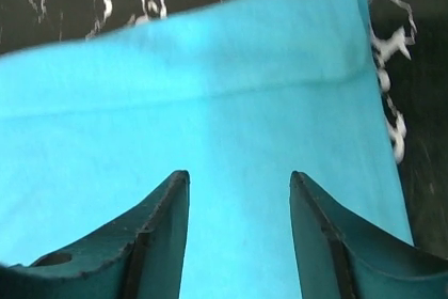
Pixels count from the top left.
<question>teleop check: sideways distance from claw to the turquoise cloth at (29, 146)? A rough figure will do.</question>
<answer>13 centimeters left, roughly.</answer>
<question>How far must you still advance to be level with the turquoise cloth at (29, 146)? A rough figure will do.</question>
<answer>8 centimeters or so.</answer>
